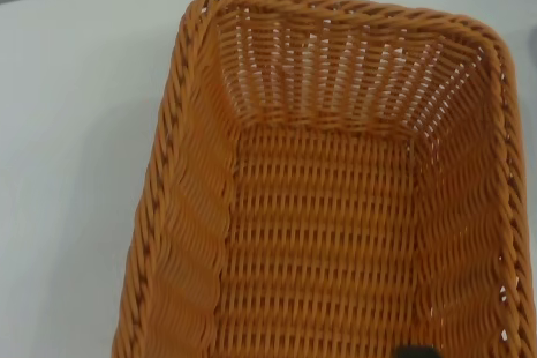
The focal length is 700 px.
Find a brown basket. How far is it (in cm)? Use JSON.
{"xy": [331, 219], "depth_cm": 45.1}
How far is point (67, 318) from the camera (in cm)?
41.7
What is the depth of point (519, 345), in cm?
34.3
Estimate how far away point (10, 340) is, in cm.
40.7
